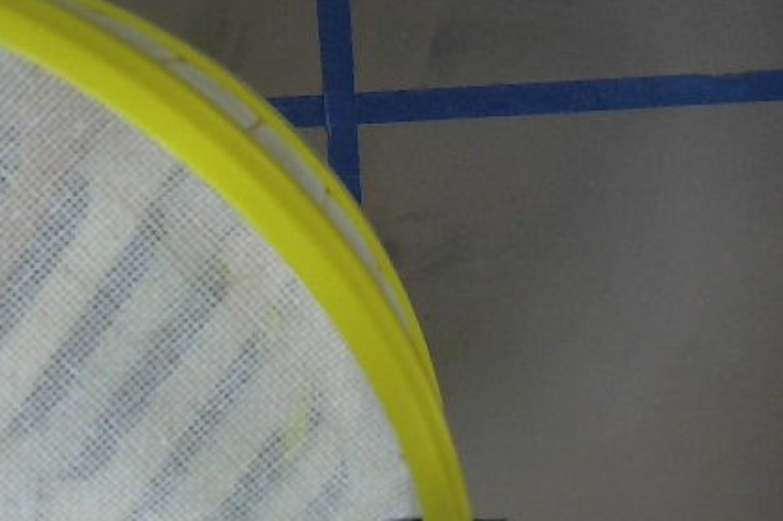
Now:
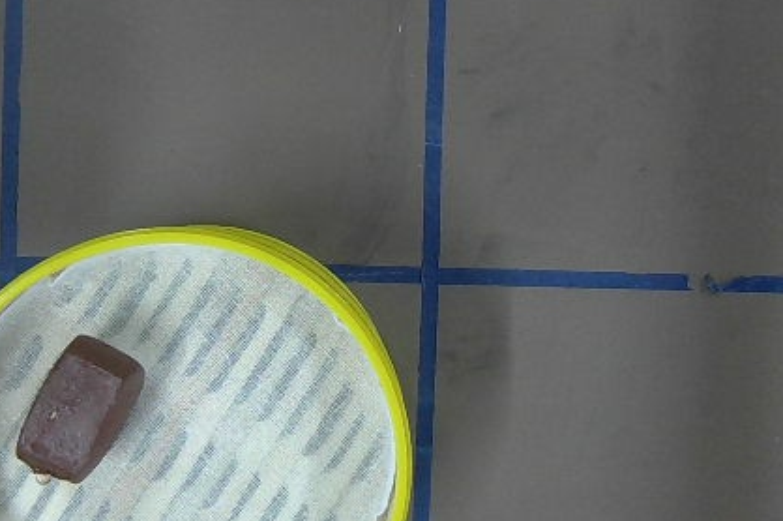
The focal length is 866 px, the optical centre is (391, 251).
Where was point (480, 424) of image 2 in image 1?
[450, 356]
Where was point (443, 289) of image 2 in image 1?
[367, 133]
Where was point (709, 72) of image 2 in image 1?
out of view
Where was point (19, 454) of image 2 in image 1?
out of view
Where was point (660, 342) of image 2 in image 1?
[758, 193]
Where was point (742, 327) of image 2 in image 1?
out of view
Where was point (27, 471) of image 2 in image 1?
out of view
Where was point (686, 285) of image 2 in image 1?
out of view
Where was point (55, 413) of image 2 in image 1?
out of view
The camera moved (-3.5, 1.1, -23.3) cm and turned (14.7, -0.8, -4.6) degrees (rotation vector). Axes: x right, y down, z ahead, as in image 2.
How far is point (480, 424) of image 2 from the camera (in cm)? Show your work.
Same point in image 1: (450, 356)
Lens distortion: small
Corrected for the turn = (450, 356) rotated by (-14.7, 0.8, 4.6) degrees = (448, 599)
Disparity in y = 599 - 424 = 175 px
Pixels from centre = 599 - 251 = 348 px
Depth = (focal length * move down - pixels from centre * move ahead) / disparity = (866 * 1.1 - 348 * (-23.3)) / 175 = (952.6 - (-8108.4)) / 175 = 9061 / 175 = 51.8 cm
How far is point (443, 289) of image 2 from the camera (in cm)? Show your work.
Same point in image 1: (367, 133)
Lens distortion: small
Corrected for the turn = (367, 133) rotated by (-14.7, 0.8, 4.6) degrees = (380, 355)
Disparity in y = 355 - 289 = 66 px
Pixels from centre = 355 - 251 = 104 px
Depth = (focal length * move down - pixels from centre * move ahead) / disparity = (866 * 1.1 - 104 * (-23.3)) / 66 = (952.6 - (-2423.2)) / 66 = 3375.8 / 66 = 51.1 cm
